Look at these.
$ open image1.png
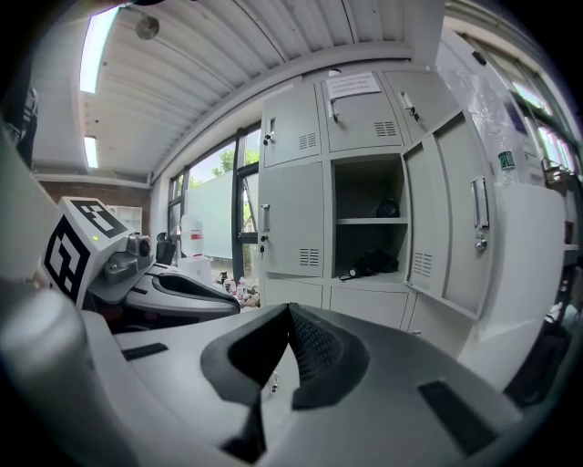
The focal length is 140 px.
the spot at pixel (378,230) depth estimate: 72 centimeters
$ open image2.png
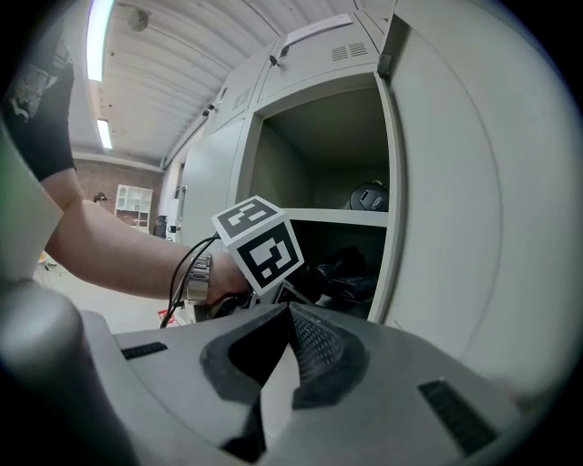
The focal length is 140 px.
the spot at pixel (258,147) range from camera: 28 centimeters
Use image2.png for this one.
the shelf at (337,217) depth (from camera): 20 centimeters
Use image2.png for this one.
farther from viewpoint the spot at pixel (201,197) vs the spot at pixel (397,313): the spot at pixel (201,197)
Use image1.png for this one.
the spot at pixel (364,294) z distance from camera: 40 centimeters
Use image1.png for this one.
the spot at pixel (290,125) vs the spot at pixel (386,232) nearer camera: the spot at pixel (290,125)
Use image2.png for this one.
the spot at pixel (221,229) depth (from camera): 13 centimeters
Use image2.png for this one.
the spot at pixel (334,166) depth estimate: 51 centimeters
